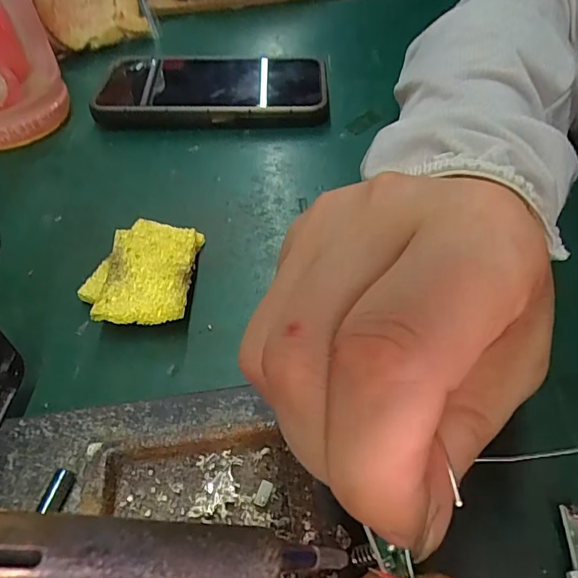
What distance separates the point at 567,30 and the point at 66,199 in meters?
0.28

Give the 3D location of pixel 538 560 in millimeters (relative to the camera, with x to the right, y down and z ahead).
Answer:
(78, 85, 150)

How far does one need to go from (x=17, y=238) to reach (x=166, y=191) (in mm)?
83

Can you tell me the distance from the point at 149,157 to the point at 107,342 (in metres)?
0.14

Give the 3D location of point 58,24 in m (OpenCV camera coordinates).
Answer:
(-0.180, -0.206, 0.372)

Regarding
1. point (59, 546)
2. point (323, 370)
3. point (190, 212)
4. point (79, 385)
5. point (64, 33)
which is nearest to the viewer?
point (59, 546)

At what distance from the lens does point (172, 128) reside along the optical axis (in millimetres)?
312

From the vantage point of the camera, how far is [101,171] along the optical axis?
29.0 centimetres

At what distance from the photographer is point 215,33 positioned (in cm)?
45.5

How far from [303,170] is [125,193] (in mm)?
105

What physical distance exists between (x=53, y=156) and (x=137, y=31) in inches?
6.44

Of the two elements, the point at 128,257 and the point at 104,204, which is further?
the point at 104,204

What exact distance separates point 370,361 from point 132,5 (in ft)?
1.38

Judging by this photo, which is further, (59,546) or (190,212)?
(190,212)

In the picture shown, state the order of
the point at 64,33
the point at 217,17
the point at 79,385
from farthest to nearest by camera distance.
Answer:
the point at 217,17
the point at 64,33
the point at 79,385

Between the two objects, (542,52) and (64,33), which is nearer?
(542,52)

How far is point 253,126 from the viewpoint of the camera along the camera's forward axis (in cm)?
31.1

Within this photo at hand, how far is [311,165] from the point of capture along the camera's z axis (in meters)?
0.28

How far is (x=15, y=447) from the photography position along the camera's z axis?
0.17m

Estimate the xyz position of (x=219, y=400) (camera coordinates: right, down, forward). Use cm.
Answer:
(-2.6, 4.1, 17.7)

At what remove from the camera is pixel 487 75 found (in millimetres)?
207

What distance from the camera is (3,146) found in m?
0.30

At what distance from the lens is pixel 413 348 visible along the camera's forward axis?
77 millimetres
